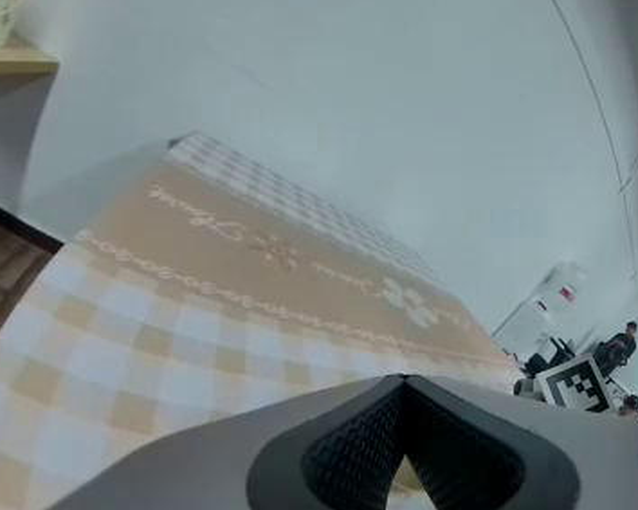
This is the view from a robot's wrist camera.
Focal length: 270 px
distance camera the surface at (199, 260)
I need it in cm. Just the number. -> 37.5
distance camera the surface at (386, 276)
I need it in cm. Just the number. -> 71.0
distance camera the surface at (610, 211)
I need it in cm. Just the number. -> 137.8
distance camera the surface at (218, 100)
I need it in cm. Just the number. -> 82.7
